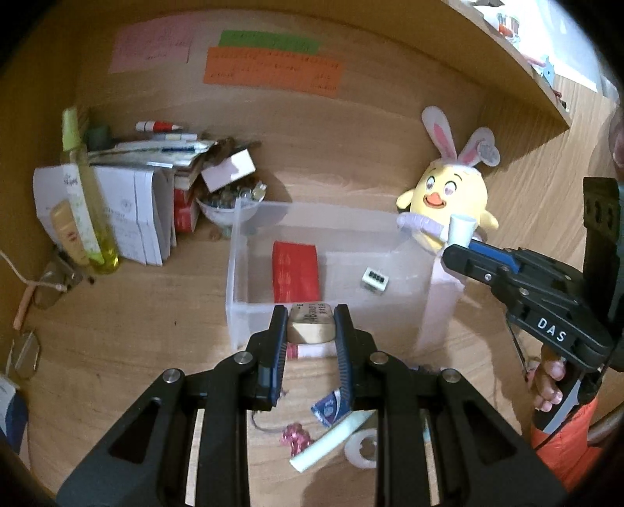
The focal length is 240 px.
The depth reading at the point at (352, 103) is 33.8 cm.
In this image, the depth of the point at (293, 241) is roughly 34.4 cm.
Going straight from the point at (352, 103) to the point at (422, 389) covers 40.1 cm.
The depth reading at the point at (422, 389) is 6.4 cm.
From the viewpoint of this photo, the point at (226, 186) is 32.0 cm away.
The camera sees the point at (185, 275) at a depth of 27.5 cm.
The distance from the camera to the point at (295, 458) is 14.0 cm.
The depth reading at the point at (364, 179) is 44.1 cm.
